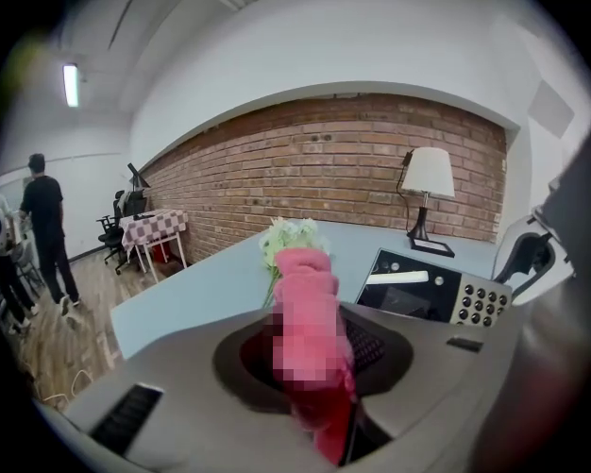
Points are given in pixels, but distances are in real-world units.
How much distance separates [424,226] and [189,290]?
2.559ft

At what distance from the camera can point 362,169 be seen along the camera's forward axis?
0.611 metres

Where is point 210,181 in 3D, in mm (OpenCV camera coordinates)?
(-697, -442, 1023)

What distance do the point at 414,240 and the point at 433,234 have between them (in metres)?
0.252

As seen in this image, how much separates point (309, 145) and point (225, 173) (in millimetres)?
646

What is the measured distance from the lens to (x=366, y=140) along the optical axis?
55.9cm

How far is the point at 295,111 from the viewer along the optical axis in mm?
637

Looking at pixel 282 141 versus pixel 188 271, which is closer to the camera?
pixel 188 271

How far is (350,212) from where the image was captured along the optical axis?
691 mm

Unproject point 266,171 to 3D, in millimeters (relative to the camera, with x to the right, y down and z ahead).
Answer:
(-176, -394, 809)

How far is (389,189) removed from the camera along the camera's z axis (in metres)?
0.585

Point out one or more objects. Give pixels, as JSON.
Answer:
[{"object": "cloth", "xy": [310, 317]}]

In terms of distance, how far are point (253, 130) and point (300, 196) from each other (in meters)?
0.540

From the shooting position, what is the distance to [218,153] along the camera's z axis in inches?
36.08

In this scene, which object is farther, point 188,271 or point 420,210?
point 420,210

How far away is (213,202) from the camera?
106.3 cm

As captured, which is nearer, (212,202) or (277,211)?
(277,211)

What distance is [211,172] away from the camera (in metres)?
0.994
